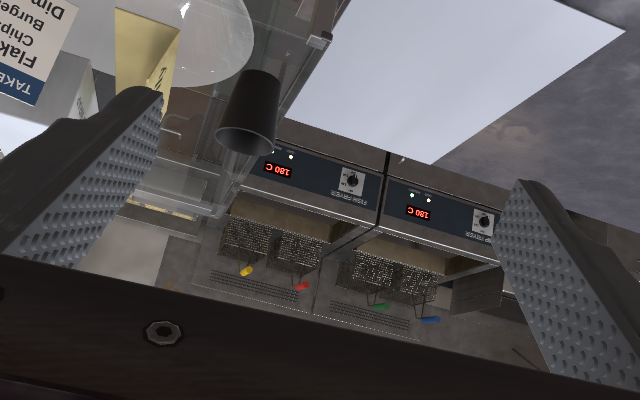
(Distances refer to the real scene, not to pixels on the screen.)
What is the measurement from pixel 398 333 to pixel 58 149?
2695 millimetres

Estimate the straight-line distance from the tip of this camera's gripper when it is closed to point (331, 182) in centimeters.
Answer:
193.1

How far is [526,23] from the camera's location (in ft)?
1.847

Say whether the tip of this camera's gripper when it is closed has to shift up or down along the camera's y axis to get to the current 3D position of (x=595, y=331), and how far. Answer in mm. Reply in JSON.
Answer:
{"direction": "down", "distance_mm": 37}

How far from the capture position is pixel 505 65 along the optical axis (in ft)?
2.066

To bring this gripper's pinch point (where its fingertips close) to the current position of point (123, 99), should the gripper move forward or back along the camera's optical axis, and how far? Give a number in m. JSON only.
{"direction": "back", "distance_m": 0.025}

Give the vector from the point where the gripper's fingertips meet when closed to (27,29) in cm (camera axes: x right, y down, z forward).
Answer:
(-22.8, -12.1, 26.4)

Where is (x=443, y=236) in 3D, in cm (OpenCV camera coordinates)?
(46.1, 13.6, 220.0)

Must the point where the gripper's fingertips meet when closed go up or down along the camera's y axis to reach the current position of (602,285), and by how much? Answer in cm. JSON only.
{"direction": "down", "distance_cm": 2.8}

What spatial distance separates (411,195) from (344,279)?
2.208 ft

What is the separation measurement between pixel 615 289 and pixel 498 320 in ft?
9.254

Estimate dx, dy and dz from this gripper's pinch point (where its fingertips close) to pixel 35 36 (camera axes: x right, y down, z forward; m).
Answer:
(-0.223, -0.116, 0.267)

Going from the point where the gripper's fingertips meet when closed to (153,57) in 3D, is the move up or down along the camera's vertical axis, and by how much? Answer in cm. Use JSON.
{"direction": "up", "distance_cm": 11.4}

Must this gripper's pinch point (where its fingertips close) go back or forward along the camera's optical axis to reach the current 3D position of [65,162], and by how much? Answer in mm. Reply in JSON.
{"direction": "back", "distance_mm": 65}

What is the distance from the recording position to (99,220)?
0.139 m

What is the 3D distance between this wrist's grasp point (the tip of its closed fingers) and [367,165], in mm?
2017

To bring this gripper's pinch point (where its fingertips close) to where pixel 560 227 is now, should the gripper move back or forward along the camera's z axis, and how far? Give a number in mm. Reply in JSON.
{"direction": "back", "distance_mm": 30}

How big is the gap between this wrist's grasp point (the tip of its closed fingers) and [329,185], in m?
1.925

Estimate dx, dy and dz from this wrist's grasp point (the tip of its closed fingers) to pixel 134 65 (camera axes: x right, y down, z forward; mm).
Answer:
(-172, -112, 346)

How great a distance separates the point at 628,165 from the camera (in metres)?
0.784
